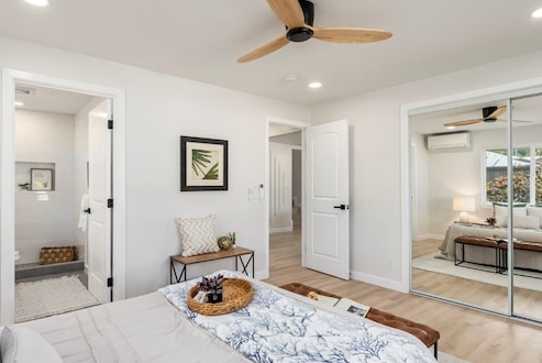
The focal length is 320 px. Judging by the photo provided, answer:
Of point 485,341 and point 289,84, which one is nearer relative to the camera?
point 485,341

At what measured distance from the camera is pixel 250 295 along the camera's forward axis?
79.2 inches

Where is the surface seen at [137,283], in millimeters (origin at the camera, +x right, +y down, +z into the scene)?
(-1380, 1052, 3286)

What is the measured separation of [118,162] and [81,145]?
2285 millimetres

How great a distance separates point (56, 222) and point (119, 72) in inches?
128

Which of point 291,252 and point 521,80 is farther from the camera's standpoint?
point 291,252

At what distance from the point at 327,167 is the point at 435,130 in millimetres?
1456

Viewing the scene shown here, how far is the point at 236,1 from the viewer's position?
2.17 m

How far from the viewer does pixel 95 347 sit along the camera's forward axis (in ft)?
4.83

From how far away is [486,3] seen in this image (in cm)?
224

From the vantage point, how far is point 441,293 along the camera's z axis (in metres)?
3.75

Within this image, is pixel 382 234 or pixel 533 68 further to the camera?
pixel 382 234

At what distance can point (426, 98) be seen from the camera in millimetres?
3775

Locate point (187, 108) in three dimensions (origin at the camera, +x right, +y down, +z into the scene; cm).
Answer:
(-98, -85, 372)

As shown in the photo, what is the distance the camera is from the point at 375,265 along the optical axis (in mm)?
4239

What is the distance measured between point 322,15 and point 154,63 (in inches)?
69.8

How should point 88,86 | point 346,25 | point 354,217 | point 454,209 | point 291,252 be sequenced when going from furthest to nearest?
point 291,252 > point 354,217 > point 454,209 > point 88,86 > point 346,25

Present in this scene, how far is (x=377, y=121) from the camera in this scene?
423 cm

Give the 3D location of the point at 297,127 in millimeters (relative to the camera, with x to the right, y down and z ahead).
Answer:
(396, -830, 4938)

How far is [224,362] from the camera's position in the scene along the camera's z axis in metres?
1.36

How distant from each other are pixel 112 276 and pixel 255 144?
7.65 feet

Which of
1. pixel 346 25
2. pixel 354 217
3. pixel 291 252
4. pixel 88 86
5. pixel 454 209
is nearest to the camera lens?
pixel 346 25

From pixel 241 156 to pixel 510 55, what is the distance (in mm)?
3004
